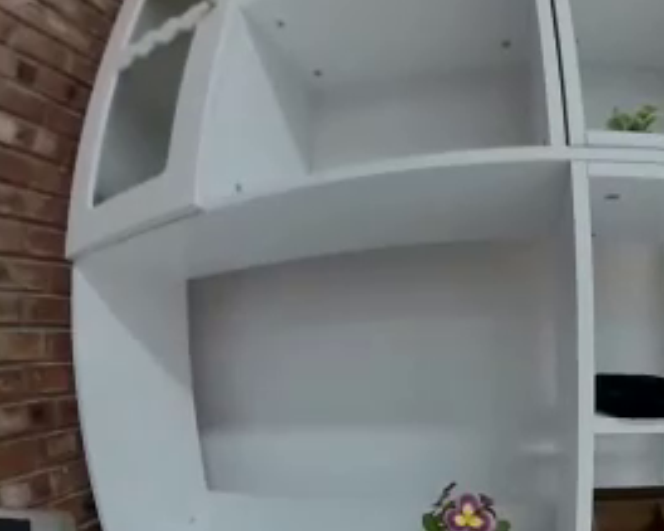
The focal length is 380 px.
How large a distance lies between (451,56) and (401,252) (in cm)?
34.4

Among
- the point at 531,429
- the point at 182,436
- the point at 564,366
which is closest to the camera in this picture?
the point at 564,366

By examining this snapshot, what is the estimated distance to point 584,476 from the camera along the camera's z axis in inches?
9.52

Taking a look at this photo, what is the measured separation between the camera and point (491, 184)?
1.295 ft

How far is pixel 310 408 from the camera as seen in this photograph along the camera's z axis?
73.3 cm

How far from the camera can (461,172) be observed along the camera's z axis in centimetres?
37.7

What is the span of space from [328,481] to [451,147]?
0.653m

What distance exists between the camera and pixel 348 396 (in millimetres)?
702

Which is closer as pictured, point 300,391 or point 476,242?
point 476,242

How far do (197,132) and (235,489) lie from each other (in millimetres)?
692

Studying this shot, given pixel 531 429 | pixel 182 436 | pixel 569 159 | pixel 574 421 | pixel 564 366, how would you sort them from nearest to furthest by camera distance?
pixel 574 421 < pixel 569 159 < pixel 564 366 < pixel 531 429 < pixel 182 436

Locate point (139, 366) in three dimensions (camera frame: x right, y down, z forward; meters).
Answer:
(-0.342, 0.151, 0.678)

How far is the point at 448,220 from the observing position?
0.502 meters

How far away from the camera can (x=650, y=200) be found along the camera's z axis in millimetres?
314

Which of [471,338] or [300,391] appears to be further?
[300,391]

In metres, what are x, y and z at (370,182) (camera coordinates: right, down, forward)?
(0.037, -0.086, 0.419)

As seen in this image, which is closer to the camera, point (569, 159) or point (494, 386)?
point (569, 159)

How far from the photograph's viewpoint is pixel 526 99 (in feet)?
1.970

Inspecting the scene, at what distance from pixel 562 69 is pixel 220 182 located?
40.1 centimetres

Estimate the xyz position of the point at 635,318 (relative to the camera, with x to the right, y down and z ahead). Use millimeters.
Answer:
(487, 54, 497)

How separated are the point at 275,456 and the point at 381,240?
488 mm

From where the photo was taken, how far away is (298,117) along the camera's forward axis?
2.330ft

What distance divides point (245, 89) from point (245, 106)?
1.08 inches
